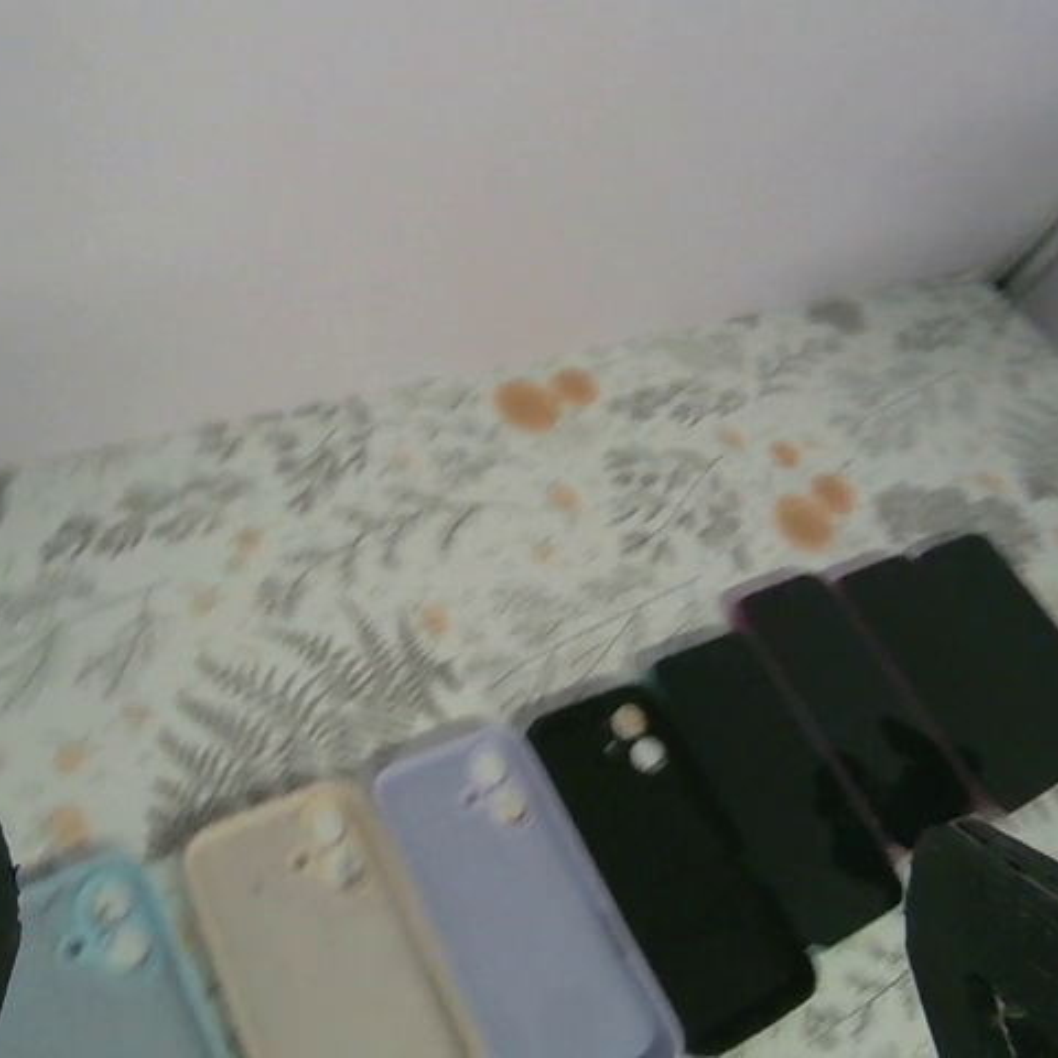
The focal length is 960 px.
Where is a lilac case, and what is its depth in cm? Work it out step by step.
Pixel: (554, 975)
Endpoints: (445, 953), (599, 876)
Apparent size = sqrt((599 - 445)^2 + (953 - 876)^2) = 172 px
Physical size: about 7.2 cm
Depth = focal length * physical size / apparent size = 960 * 7.2 / 172 = 40.2 cm
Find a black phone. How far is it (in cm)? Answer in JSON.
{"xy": [807, 838], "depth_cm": 44.0}
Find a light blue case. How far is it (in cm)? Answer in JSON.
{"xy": [100, 1001], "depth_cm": 33.1}
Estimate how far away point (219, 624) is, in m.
0.43
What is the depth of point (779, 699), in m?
0.48
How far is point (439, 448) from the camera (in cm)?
52.3
